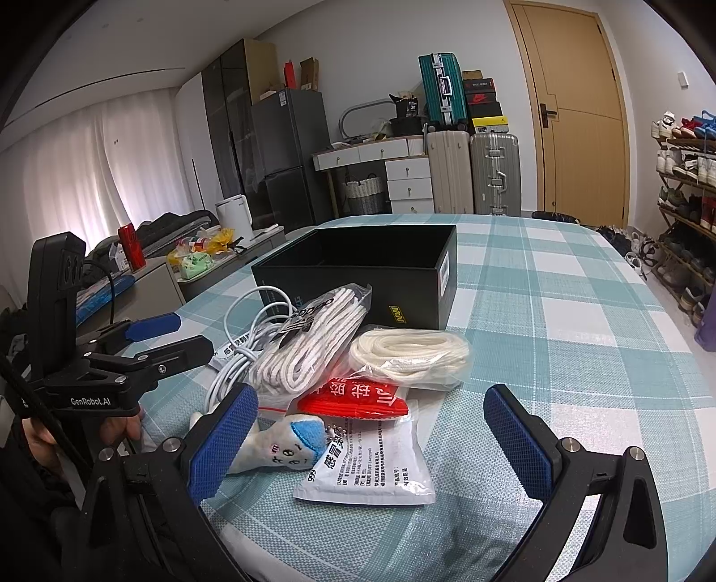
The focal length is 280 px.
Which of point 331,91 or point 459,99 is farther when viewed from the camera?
point 331,91

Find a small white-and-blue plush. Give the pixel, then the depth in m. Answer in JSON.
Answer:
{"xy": [287, 448], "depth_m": 0.137}

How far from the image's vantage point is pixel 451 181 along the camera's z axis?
1894 mm

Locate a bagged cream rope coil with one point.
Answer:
[412, 354]

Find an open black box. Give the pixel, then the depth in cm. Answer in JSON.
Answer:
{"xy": [372, 273], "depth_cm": 21.2}

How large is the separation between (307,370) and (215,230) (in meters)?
1.452

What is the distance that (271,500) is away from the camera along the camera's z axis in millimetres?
129

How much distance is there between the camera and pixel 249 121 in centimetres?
229.6

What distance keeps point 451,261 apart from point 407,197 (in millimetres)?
2107

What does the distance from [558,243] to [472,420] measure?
0.424 m

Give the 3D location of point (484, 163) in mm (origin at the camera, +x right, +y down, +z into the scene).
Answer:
(838, -1072, 1688)

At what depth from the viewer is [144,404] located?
0.665 ft

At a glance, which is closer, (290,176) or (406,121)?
(406,121)

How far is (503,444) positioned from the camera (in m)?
0.087

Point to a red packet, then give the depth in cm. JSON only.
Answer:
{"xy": [354, 399], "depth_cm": 15.3}

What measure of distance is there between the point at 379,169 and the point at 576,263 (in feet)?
7.291

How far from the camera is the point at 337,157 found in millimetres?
2187

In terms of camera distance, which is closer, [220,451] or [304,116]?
[220,451]

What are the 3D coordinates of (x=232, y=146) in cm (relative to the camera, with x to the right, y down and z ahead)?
(-165.5, -195.6, 255.5)

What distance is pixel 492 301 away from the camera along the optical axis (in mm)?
287

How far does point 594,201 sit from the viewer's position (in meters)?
1.731
